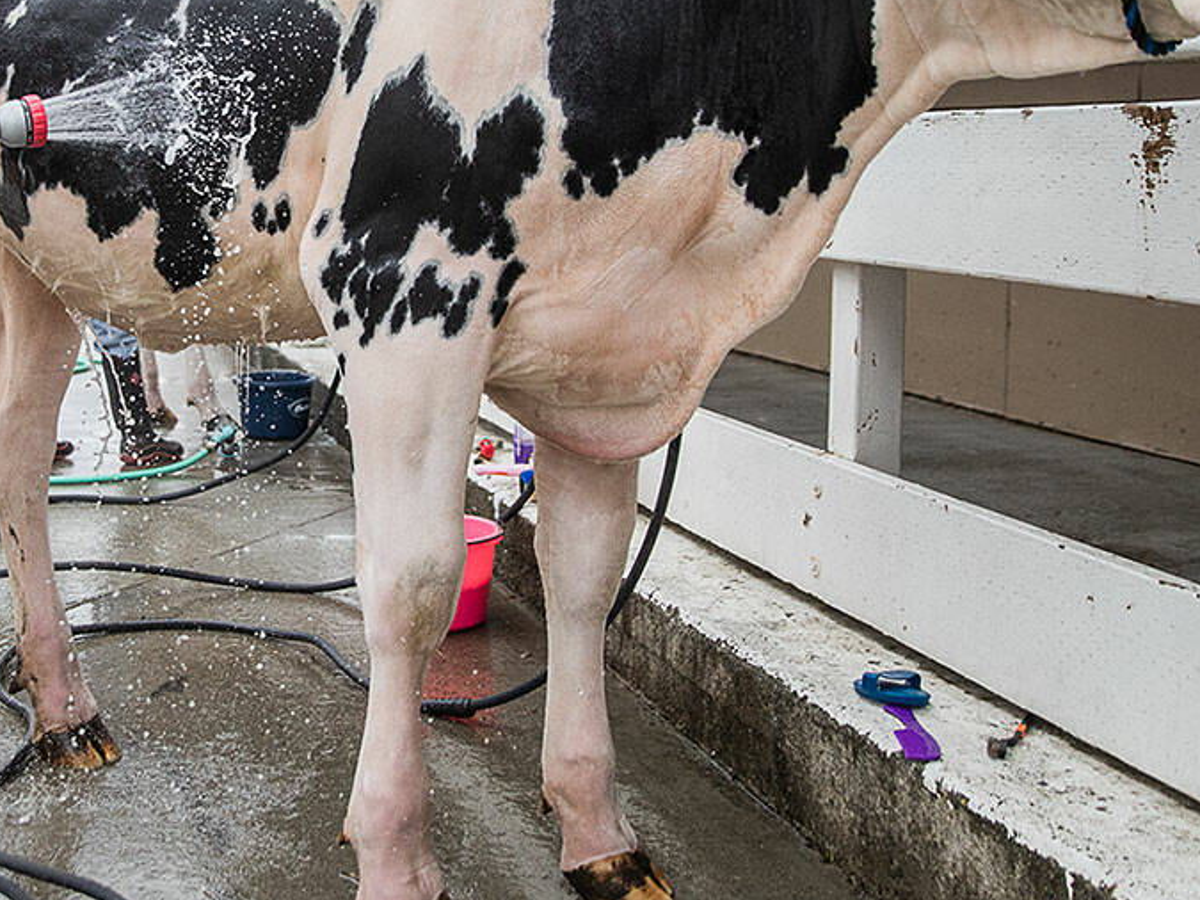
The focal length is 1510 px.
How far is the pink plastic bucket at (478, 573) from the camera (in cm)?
389.6
